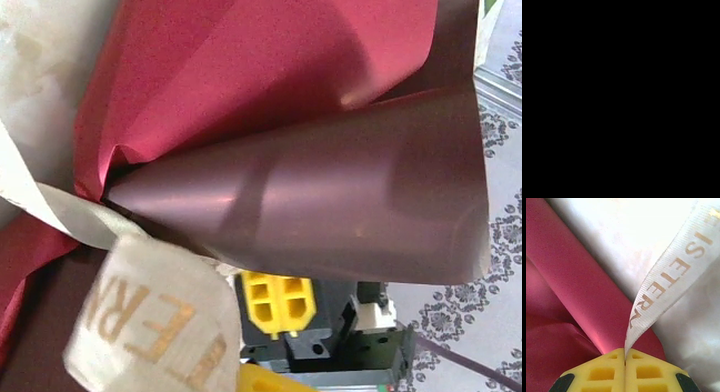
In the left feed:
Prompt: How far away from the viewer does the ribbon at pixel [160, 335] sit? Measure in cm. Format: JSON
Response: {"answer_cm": 6.3}

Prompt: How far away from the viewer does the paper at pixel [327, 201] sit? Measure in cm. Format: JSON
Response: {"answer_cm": 11.9}

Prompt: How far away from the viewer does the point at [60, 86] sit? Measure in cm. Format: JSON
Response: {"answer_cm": 15.5}

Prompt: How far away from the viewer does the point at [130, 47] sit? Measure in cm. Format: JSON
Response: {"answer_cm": 13.5}

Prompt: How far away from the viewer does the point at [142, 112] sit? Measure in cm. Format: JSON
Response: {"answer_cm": 13.6}

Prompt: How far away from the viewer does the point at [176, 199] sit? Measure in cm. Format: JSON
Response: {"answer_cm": 13.6}

